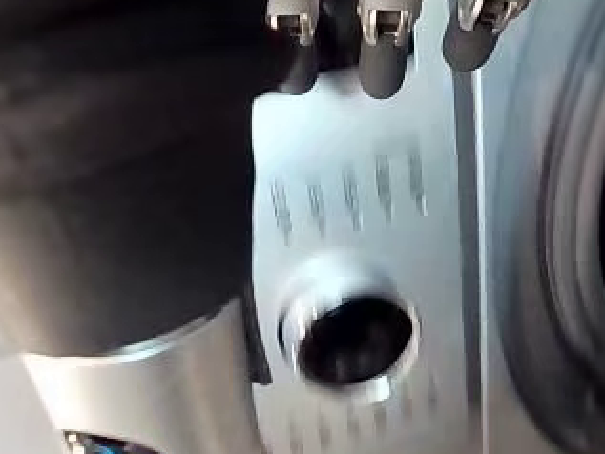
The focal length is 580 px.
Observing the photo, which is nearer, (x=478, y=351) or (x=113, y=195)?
(x=113, y=195)

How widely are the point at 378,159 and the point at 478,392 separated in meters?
0.139

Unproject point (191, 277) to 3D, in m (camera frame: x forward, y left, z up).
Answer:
(0.069, 0.013, -0.006)

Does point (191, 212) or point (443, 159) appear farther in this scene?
point (443, 159)

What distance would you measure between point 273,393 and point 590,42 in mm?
198

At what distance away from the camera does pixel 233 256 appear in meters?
0.076

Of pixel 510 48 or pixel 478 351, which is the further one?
pixel 478 351

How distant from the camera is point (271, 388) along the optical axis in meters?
0.239

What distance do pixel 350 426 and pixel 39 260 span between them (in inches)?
8.66

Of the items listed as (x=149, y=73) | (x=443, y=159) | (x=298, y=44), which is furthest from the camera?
(x=443, y=159)

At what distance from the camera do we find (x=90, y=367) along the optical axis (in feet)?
0.235

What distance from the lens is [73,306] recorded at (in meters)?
0.066

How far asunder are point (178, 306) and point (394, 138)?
15.4cm

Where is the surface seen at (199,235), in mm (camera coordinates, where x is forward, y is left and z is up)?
(67, 12, -1)

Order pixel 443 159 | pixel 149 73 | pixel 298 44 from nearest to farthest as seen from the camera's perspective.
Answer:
pixel 149 73 → pixel 298 44 → pixel 443 159

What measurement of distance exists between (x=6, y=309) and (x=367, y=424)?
219 millimetres

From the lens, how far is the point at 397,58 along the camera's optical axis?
173 mm

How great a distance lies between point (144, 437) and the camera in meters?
0.076

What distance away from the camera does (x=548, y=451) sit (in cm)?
32.4

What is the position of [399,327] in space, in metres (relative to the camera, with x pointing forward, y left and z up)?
(0.247, -0.042, -0.043)

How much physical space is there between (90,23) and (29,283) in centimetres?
3.1

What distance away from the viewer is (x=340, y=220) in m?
0.217

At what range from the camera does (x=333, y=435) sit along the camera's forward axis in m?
0.256
